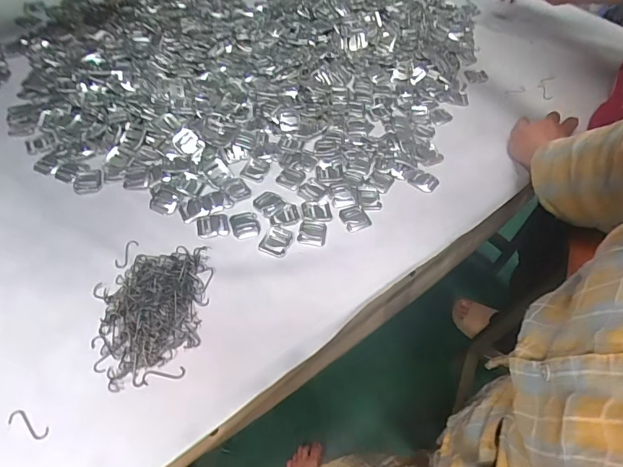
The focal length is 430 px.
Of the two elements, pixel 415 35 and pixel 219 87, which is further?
pixel 415 35

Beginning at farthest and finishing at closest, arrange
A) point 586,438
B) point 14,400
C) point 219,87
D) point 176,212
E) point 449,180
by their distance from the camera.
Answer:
point 219,87, point 449,180, point 176,212, point 14,400, point 586,438

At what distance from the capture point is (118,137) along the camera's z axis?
1.781ft

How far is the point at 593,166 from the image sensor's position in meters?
0.424

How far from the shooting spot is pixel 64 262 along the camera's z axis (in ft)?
1.478

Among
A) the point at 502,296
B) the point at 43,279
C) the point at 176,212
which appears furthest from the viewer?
the point at 502,296

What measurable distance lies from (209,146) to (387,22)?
37.6 centimetres

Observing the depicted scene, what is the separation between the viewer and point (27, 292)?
1.400 feet

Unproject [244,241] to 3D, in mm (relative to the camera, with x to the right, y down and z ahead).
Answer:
(-75, 9, 481)

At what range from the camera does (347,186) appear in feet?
1.749

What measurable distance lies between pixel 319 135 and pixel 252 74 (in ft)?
0.524

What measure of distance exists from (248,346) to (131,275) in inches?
5.74

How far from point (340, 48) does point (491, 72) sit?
0.256m

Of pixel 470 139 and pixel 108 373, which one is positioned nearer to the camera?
pixel 108 373

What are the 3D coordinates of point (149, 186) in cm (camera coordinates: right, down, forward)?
(-19.5, -5.7, 51.6)

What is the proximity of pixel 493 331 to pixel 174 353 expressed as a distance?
34.49 inches

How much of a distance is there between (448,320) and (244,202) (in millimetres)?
961

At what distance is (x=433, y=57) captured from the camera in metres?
0.695

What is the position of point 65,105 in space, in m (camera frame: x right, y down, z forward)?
(-0.326, -0.169, 0.567)

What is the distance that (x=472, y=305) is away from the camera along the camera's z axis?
1.279 metres

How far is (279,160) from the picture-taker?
55.5 cm

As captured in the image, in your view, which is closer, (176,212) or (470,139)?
(176,212)

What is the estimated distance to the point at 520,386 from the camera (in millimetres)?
275
